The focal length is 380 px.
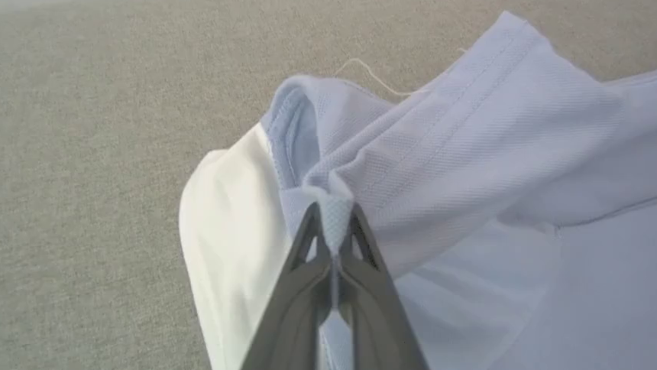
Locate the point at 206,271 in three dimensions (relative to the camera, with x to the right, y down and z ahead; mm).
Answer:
(-62, 44, 198)

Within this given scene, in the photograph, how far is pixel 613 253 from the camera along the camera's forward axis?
21.3 centimetres

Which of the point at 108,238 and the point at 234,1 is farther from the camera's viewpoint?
the point at 234,1

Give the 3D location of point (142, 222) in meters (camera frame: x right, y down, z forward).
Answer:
(-0.104, 0.021, 0.217)

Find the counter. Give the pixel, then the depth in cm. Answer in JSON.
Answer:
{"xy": [14, 197], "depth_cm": 22.6}

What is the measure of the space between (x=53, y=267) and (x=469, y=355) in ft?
0.719

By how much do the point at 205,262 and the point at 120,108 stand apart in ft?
0.446

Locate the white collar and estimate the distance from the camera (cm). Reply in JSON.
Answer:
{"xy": [228, 251], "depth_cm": 19.8}

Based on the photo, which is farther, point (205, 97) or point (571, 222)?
point (205, 97)

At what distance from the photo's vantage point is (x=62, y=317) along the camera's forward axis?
0.195 m

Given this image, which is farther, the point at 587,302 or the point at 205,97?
the point at 205,97

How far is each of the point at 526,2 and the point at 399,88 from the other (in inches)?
7.51

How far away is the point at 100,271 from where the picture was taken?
0.205 meters

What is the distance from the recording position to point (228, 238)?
0.200m

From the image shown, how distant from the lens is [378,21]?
1.046 ft

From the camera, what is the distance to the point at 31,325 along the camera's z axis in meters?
0.194

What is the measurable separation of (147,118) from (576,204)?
279mm

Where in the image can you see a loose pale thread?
(382, 83)

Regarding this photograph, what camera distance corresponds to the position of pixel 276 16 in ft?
1.057

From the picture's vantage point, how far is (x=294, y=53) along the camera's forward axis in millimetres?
292

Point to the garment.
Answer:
(548, 144)
